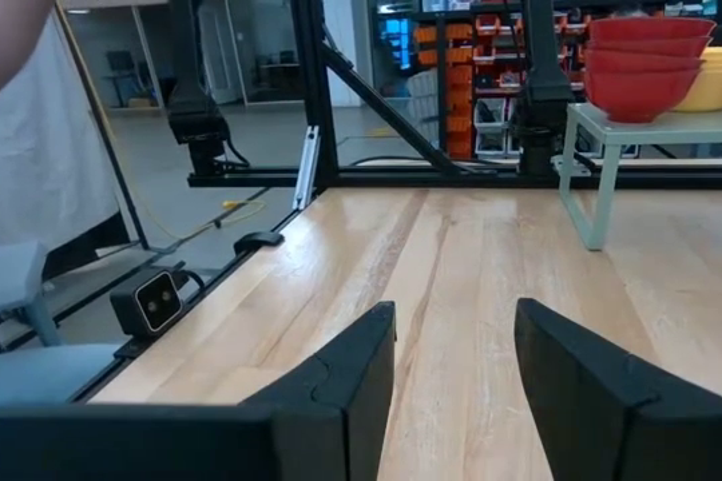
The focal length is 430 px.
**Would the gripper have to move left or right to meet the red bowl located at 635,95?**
Right.

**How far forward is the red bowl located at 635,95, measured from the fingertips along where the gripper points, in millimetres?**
Around 376 millimetres.

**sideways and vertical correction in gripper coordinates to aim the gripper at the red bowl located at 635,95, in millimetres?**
224 millimetres right, then 43 millimetres up.

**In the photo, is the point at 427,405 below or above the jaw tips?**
Below.

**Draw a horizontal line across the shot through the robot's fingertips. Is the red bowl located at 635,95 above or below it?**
Above.

